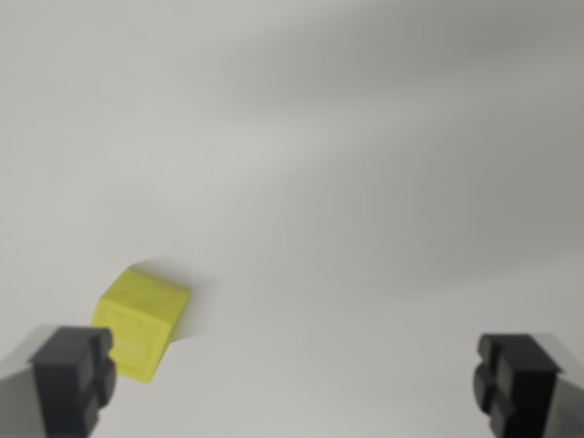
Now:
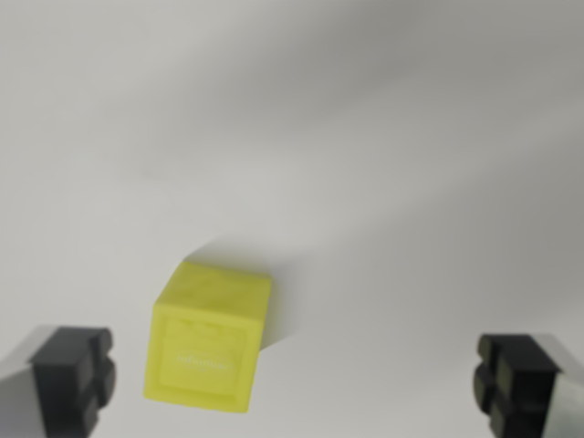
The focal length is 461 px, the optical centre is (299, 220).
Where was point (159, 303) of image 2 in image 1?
[102, 298]
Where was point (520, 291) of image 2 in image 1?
[361, 334]
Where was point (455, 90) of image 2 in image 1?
[336, 192]
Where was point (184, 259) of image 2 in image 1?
[129, 266]
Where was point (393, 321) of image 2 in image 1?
[271, 338]
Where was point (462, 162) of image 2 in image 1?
[334, 240]
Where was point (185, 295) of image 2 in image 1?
[122, 295]
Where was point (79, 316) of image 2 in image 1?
[43, 292]
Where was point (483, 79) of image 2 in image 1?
[354, 189]
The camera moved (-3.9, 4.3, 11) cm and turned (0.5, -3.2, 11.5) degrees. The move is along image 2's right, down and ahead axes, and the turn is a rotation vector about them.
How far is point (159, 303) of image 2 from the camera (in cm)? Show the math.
Same point in image 1: (102, 298)
Lens distortion: small
Without the rotation = (102, 298) rotated by (-0.5, 3.2, -11.5) degrees = (151, 335)
Parallax in y = 335 - 303 = 32 px
Pixels from centre = 335 - 220 = 115 px
Depth = (focal length × move down - pixels from centre × move ahead) / parallax = (461 × 4.3 - 115 × 11) / 32 = (1982.3 - 1265) / 32 = 717.3 / 32 = 22.4 cm
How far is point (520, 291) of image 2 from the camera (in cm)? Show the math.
Same point in image 1: (361, 334)
Lens distortion: small
Without the rotation = (361, 334) rotated by (-0.5, 3.2, -11.5) degrees = (410, 322)
Parallax in x = 410 - 520 = -110 px
Pixels from centre = 410 - 299 = 111 px
Depth = (focal length × move right - pixels from centre × move ahead) / parallax = (461 × (-3.9) - 111 × 11) / (-110) = (-1797.9 - 1221) / (-110) = -3018.9 / (-110) = 27.4 cm
